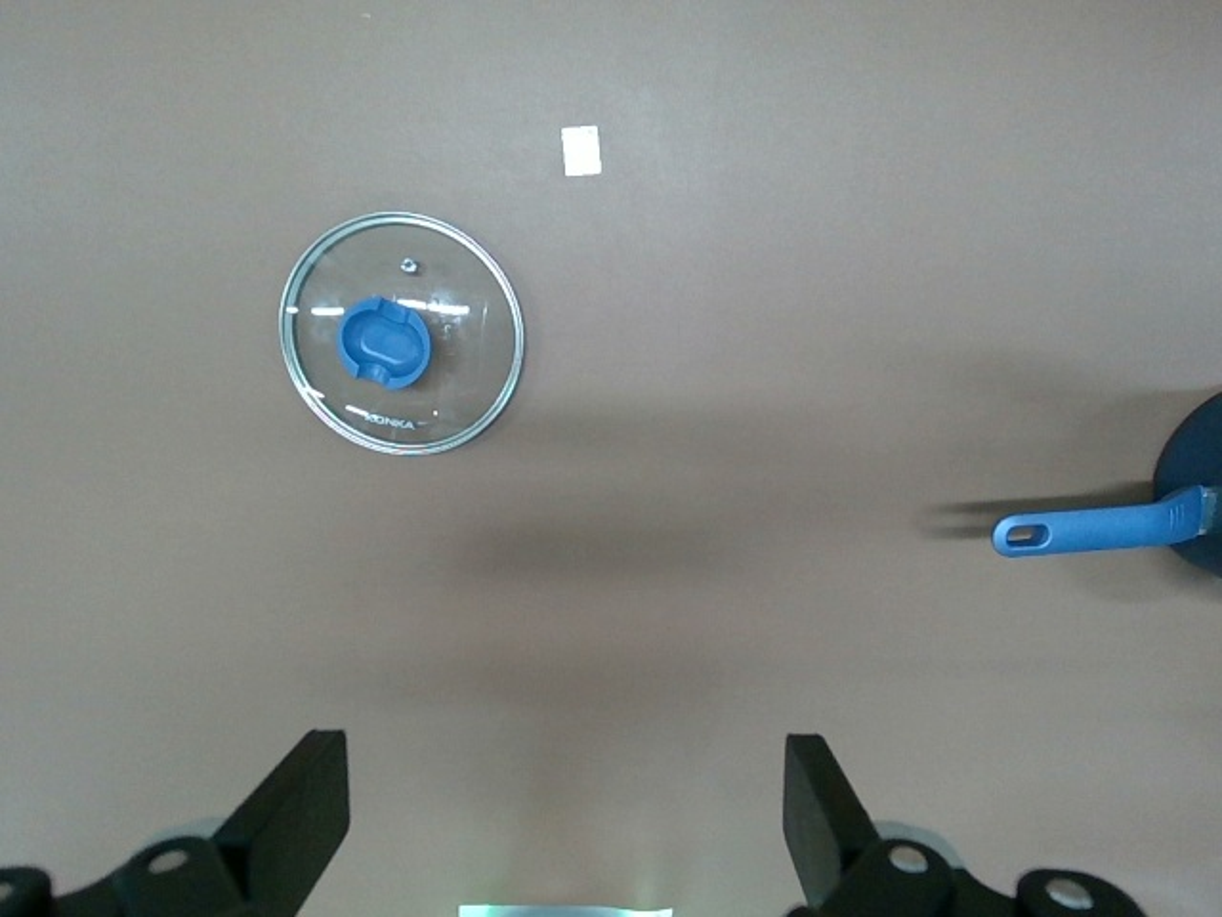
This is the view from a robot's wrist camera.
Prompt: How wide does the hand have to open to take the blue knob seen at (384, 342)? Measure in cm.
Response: 6.0 cm.

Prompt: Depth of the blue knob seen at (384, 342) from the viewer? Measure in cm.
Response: 48.6 cm.

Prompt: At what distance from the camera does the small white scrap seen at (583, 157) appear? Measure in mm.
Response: 501 mm.

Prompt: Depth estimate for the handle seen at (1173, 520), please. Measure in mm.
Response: 488 mm.

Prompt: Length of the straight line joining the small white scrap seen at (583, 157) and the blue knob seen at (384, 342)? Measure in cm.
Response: 18.3 cm.

